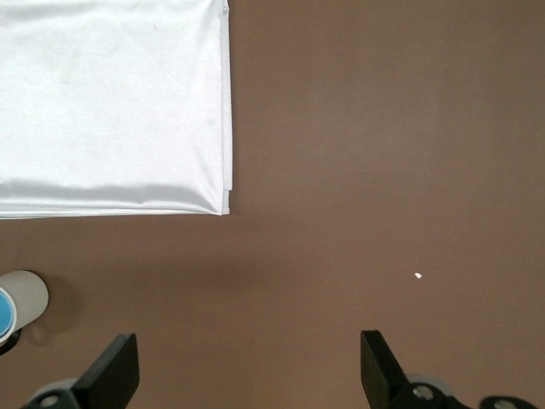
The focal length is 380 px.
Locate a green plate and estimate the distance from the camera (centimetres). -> I don't see any green plate in this image.
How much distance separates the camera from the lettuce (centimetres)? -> No lettuce in view, so I can't say.
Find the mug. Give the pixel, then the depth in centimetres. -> (22, 295), 56.6 cm
